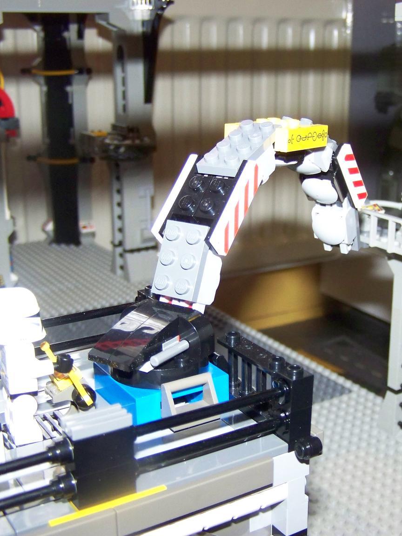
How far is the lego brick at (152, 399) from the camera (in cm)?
25.6
